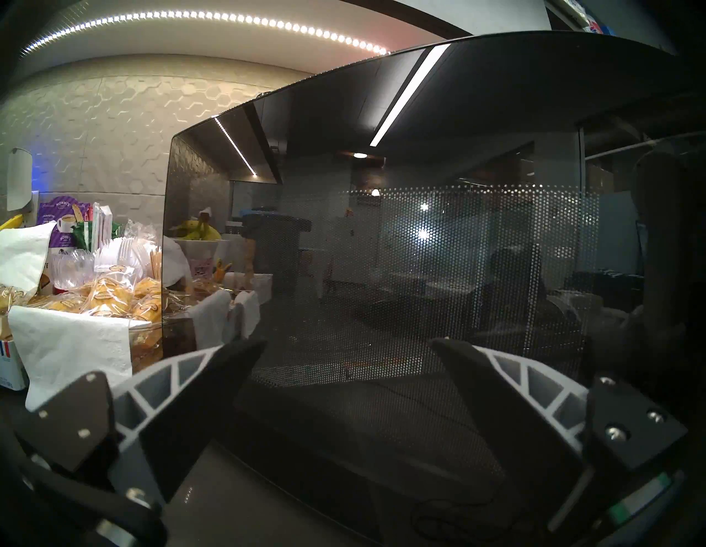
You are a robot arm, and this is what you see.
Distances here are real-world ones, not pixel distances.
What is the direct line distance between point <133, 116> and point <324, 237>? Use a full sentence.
Taking depth into account, point <133, 116> and point <324, 237> are 701 millimeters apart.
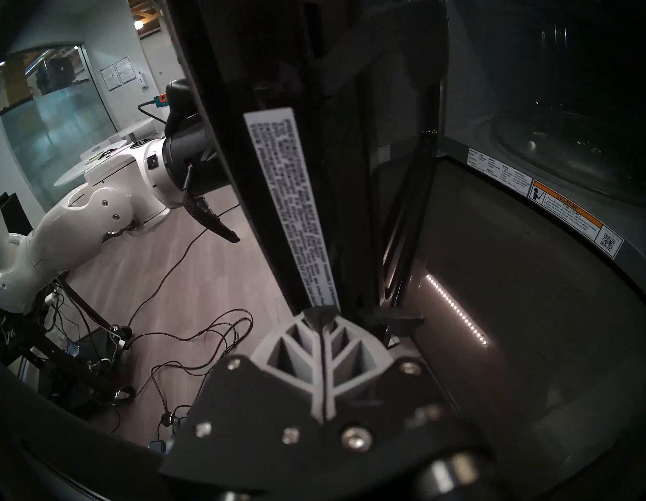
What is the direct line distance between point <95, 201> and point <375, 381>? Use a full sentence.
Taking depth into account, point <95, 201> and point <375, 381> are 317 millimeters apart.
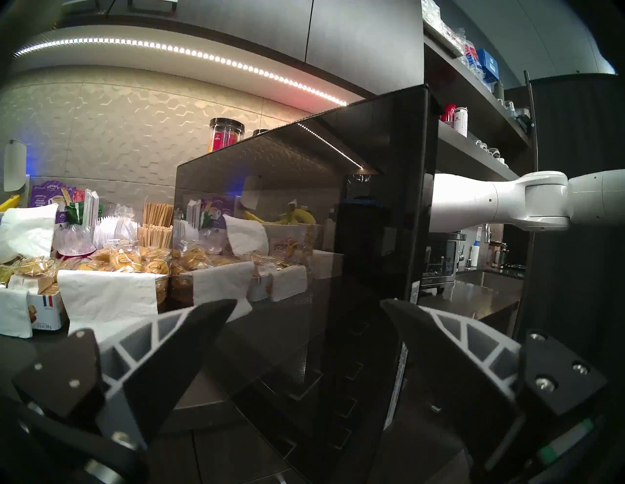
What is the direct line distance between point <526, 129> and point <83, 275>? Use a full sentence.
Taking depth into account, point <526, 129> and point <83, 275> are 2414 millimeters apart.
